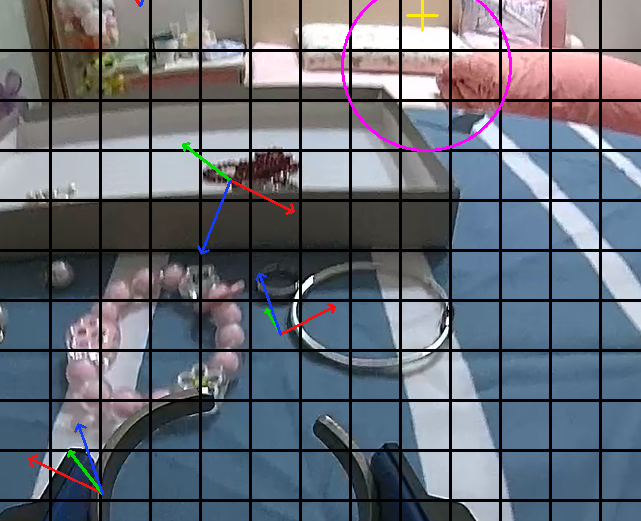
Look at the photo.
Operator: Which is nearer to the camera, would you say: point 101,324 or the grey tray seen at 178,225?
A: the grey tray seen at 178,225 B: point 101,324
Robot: B
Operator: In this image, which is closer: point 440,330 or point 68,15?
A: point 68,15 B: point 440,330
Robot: B
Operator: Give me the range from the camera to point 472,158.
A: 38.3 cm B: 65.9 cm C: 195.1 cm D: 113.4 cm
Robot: A
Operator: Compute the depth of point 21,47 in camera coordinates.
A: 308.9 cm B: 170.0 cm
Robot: B
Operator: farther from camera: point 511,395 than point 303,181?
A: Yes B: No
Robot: B
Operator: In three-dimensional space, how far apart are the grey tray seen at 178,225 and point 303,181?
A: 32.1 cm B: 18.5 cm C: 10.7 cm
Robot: C
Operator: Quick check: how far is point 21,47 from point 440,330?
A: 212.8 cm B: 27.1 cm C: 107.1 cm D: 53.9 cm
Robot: A
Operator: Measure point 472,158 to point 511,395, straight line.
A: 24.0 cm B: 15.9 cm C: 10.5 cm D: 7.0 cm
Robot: A
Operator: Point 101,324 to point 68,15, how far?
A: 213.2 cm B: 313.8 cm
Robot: A
